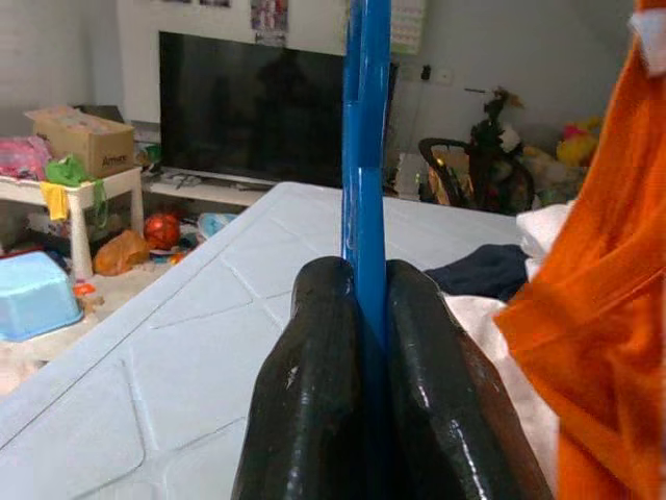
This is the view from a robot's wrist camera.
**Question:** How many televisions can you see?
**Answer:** Just one.

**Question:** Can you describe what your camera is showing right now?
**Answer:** Two black gripper fingers hold a blue bar above a pale table with an orange cloth and other fabric on the right, in a cluttered room with a TV, a cardboard box and a blue plastic tub.

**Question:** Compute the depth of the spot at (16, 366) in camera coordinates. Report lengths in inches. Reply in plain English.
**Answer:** The spot at (16, 366) sits about 50.5 inches away.

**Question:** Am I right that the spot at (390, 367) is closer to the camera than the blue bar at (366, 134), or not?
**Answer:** yes

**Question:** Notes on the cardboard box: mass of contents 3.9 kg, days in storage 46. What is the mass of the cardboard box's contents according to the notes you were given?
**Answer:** 3.9 kg

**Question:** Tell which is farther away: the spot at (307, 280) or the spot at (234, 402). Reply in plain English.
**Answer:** Farther: the spot at (234, 402)

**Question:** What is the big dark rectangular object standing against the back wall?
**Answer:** It is a flat-screen television that appears to be switched off.

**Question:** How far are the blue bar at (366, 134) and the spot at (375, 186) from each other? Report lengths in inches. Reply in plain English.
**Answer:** About 0.5 inches, straight-line.

